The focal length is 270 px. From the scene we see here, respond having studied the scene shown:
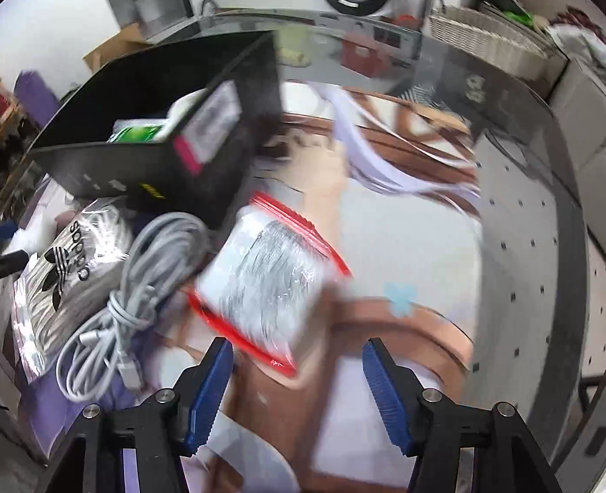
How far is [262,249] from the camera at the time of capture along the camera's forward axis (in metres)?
0.12

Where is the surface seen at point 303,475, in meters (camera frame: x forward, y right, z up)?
(0.102, 0.001, -0.118)

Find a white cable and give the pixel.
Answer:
[145, 289]

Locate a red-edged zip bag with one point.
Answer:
(271,275)

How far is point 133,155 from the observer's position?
0.11 metres

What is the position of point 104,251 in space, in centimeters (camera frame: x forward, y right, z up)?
(12.2, -11.2, 0.0)

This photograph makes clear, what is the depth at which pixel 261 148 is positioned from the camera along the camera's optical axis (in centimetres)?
18.2

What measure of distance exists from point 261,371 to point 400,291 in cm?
8.9

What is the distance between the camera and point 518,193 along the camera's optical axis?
73.9cm

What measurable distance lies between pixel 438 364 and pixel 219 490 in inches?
5.70

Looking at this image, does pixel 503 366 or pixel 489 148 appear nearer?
pixel 503 366

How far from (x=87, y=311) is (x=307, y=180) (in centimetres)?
16.3

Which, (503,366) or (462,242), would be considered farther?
(503,366)

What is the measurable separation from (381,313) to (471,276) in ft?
0.22

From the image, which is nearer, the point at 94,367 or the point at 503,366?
the point at 94,367

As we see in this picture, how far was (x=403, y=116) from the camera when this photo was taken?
0.20 meters

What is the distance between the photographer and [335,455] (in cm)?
10.7

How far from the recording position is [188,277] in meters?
0.14

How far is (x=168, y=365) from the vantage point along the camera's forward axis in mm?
129
